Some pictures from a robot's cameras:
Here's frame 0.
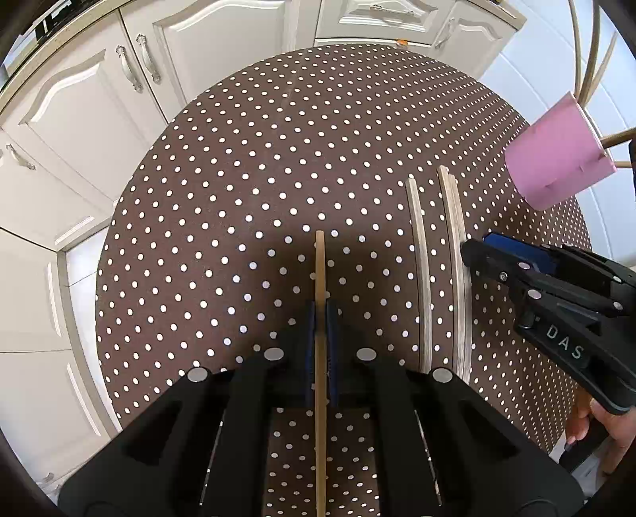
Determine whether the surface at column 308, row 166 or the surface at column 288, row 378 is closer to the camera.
surface at column 288, row 378
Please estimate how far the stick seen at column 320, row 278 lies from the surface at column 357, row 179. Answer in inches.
2.5
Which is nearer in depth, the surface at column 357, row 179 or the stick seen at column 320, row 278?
stick seen at column 320, row 278
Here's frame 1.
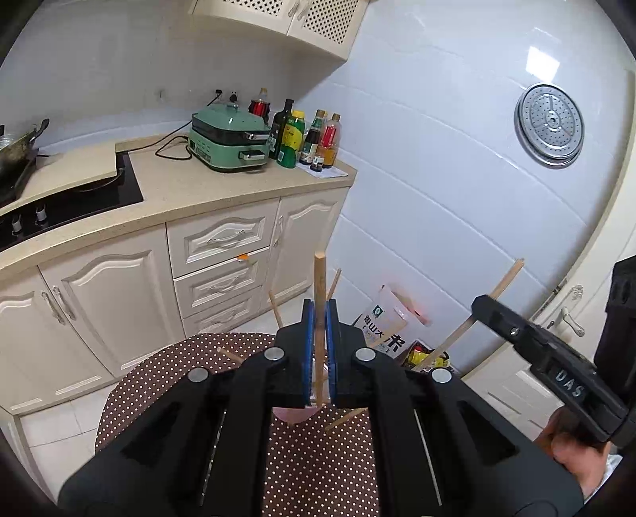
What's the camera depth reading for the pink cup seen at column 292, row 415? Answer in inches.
11.9
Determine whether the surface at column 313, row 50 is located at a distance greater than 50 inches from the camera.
no
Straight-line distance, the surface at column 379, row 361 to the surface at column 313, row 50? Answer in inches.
47.1
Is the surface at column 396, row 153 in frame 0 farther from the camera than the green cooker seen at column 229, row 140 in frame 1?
no
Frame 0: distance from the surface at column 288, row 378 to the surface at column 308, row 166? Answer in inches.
4.5
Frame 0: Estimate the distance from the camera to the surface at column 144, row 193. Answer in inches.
4.9
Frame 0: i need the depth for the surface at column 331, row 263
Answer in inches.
5.0
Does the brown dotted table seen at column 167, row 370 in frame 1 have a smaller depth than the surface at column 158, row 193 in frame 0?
no
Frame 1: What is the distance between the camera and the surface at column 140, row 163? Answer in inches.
25.9
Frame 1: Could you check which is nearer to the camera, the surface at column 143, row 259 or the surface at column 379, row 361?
surface at column 379, row 361
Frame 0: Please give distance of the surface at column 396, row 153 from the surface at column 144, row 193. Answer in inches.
6.7
